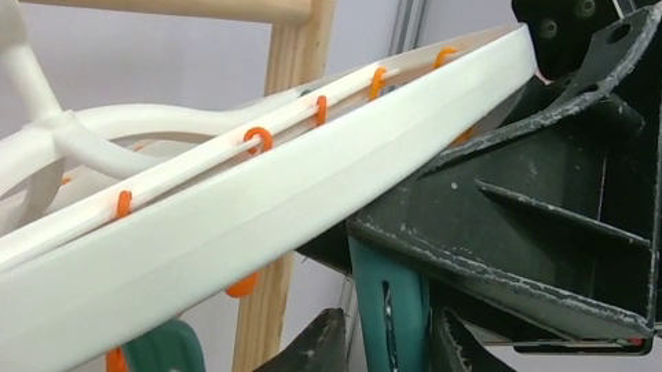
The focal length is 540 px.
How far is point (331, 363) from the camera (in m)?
0.112
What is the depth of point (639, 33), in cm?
15.5
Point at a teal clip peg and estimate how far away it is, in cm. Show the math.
Pixel: (391, 291)
Edges: (363, 336), (428, 327)
Apparent span = sqrt((428 - 363)^2 + (336 - 327)^2) = 66 px
Actual span: about 1.6 cm
Distance = focal length * actual span / apparent span = 540 * 1.6 / 66 = 13.1 cm
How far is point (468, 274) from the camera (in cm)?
12.3
